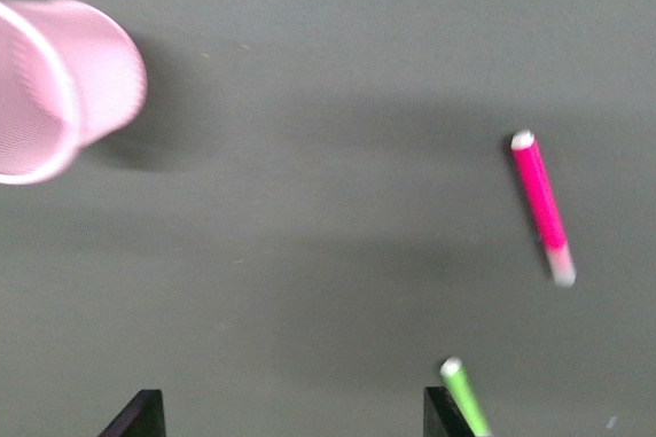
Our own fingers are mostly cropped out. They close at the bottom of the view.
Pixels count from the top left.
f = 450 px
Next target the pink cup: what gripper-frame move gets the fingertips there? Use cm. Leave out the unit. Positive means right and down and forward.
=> -18.6, -14.6, +12.9
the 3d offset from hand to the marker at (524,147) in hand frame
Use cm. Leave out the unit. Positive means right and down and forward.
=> +15.0, -12.0, +15.4
